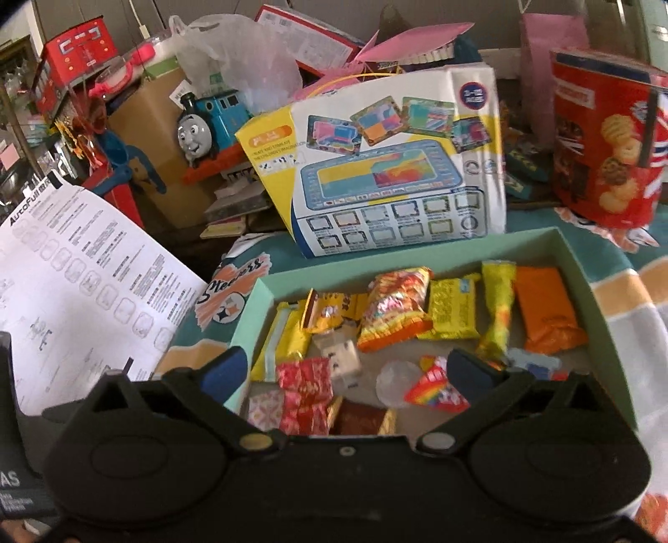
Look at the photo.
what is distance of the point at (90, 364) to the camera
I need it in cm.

It's 35.6 cm away.

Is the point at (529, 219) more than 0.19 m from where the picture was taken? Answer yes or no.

Yes.

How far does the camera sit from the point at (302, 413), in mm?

Approximately 277 mm.

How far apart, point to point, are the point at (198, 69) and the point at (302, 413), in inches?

Around 28.4 in.

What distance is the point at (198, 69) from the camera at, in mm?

Roughly 534 mm from the viewpoint.

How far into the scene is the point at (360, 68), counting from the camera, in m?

Roughly 0.526 m.

